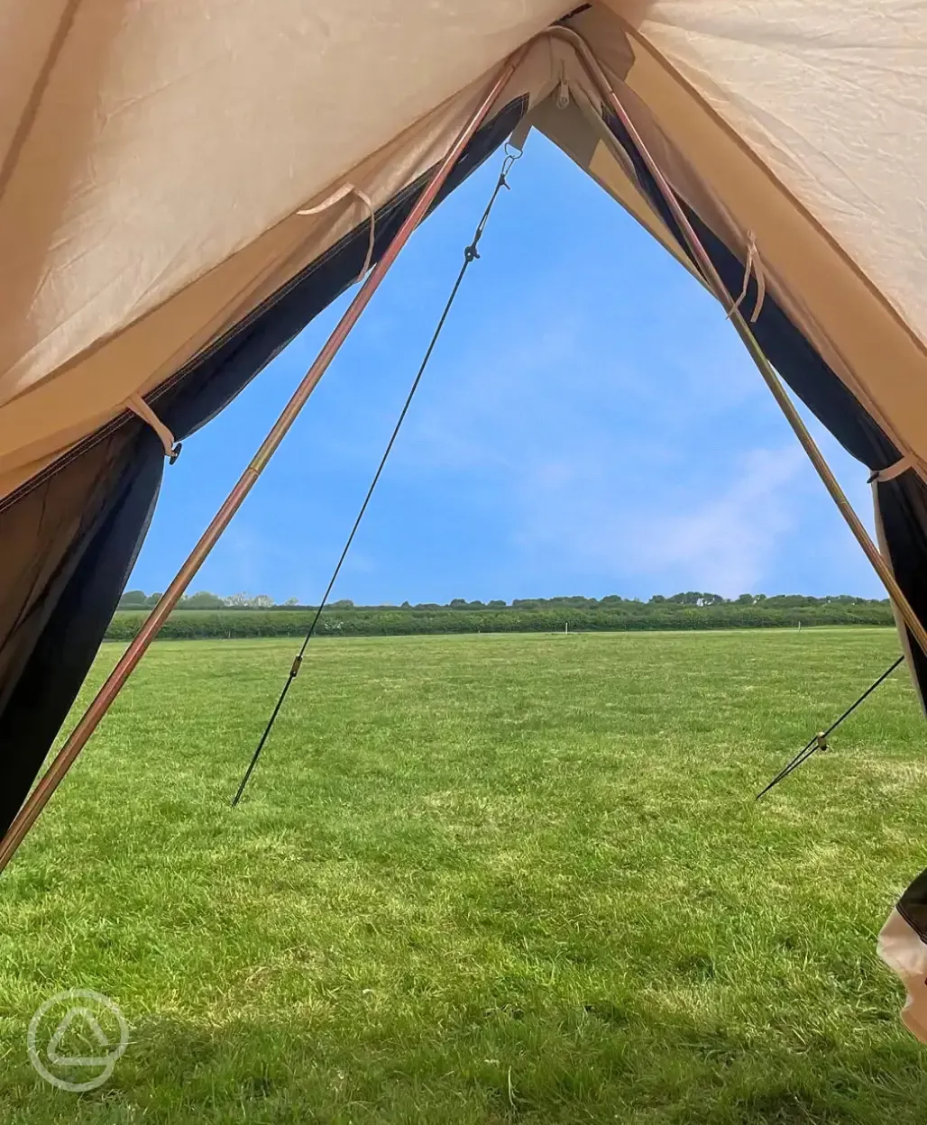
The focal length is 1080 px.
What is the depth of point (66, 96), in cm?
189.8
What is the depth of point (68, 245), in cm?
202.1
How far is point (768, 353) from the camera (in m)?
2.467
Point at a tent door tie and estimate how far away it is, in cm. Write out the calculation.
Position in the image: (336, 200)
Endpoints: (333, 191), (372, 259)
Size in pixels = √((372 - 333)² + (259 - 191)²) = 78 px
True size ≈ 15.9 cm
Depth = focal length · true size / size in pixels = 1080 · 15.9 / 78 = 220.2 cm
